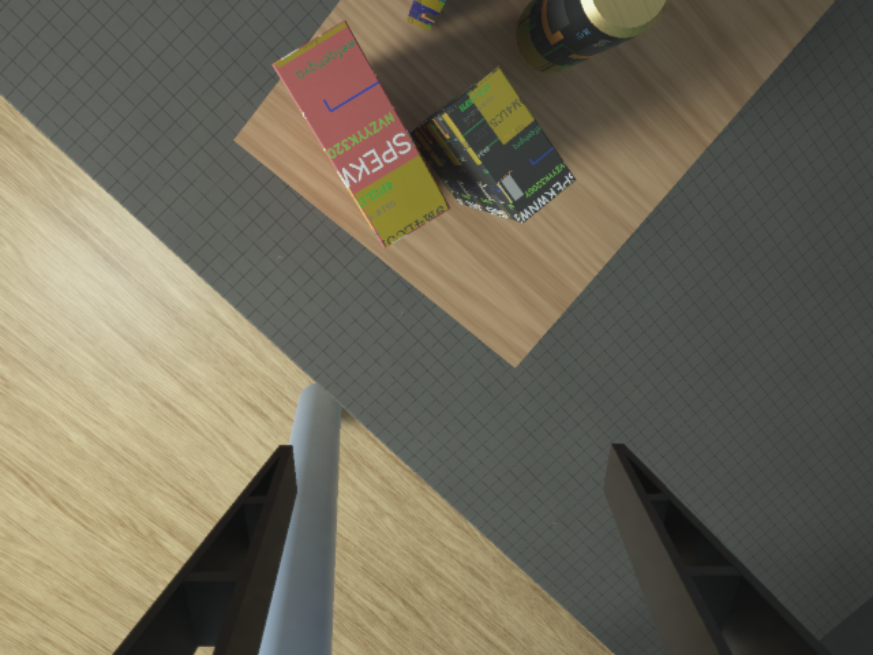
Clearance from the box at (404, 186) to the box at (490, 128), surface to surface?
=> 15mm
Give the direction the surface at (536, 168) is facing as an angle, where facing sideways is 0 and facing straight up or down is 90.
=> 90 degrees
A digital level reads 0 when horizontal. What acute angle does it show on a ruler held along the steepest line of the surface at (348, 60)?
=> 0 degrees
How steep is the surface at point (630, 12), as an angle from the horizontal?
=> 0 degrees
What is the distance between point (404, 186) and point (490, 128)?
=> 52mm
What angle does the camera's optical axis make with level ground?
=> 73 degrees
